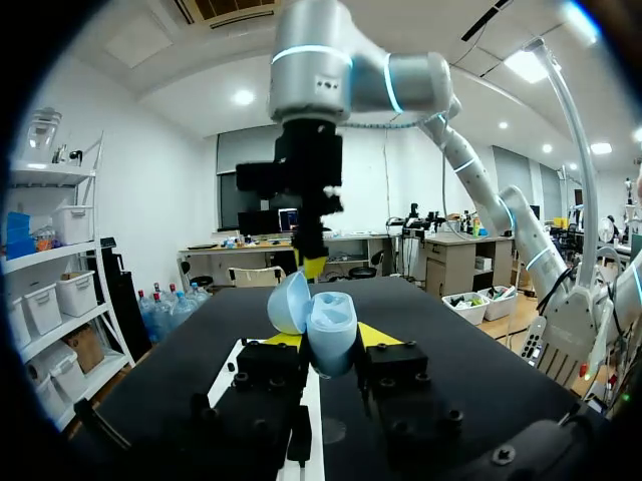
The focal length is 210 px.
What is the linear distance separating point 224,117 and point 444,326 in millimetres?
3127

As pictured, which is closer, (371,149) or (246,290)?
(246,290)

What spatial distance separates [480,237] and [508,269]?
56.1cm

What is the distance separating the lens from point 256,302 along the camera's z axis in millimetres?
582

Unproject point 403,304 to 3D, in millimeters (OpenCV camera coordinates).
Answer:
(192, 157, 520)

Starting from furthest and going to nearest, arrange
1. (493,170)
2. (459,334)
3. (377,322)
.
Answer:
(493,170), (377,322), (459,334)

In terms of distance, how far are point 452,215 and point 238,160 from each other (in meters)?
3.182

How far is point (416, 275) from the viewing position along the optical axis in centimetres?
232.3

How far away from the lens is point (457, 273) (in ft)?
5.519

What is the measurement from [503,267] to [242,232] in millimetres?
3184

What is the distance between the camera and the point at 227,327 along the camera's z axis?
1.379 ft

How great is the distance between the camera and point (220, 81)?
1430 millimetres

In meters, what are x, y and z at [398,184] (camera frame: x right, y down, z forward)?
(0.994, -0.879, 2.902)

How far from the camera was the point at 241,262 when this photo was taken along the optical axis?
2734 millimetres

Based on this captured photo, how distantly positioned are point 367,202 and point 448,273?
5.249ft

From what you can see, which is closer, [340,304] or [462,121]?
[340,304]

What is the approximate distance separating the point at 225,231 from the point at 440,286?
2.898 m

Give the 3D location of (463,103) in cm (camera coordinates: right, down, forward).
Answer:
(167.0, -177.4, 181.1)

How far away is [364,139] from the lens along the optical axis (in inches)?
112.12

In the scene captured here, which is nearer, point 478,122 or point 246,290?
point 246,290

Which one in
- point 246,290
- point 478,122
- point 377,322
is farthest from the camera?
point 478,122

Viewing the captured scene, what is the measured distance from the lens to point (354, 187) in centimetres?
290.3

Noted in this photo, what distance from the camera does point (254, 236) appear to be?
2653 millimetres
